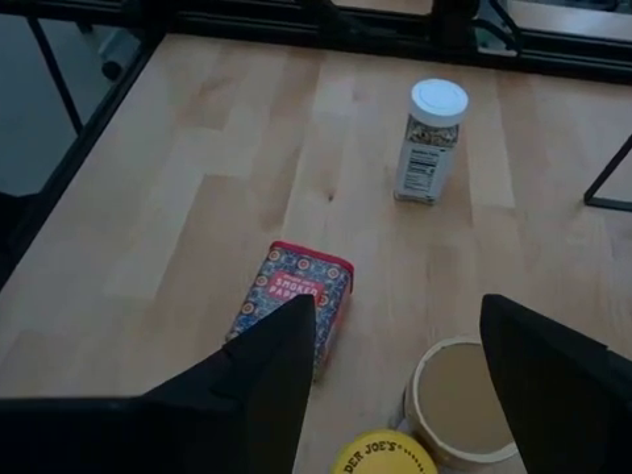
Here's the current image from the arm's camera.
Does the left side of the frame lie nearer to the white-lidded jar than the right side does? no
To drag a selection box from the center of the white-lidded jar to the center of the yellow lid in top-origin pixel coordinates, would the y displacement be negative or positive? positive
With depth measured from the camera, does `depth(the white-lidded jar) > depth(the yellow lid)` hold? yes
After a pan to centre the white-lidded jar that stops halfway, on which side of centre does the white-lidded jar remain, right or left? right
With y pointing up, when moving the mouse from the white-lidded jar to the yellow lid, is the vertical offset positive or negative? negative
